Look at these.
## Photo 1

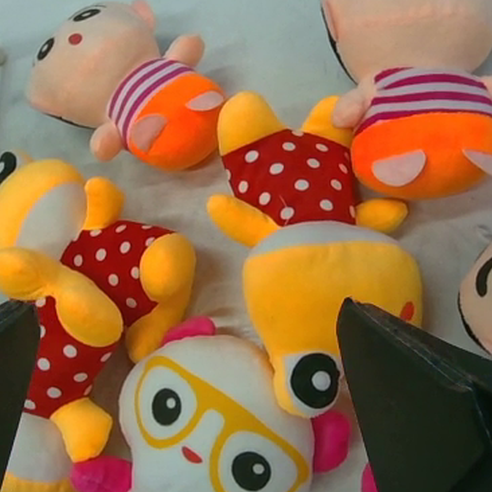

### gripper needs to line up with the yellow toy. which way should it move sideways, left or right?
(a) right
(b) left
(a)

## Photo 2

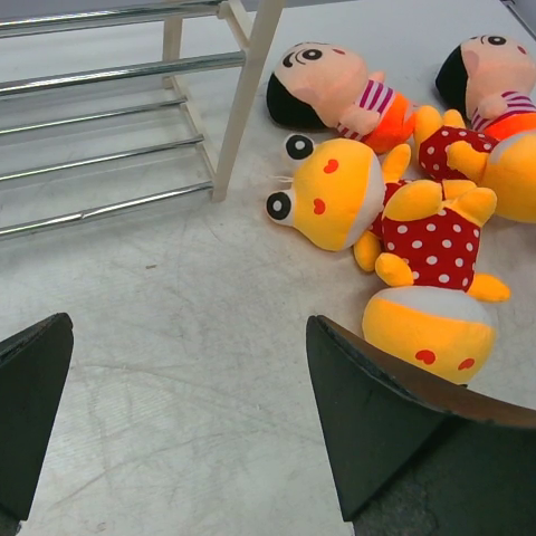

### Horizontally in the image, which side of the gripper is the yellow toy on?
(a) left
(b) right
(b)

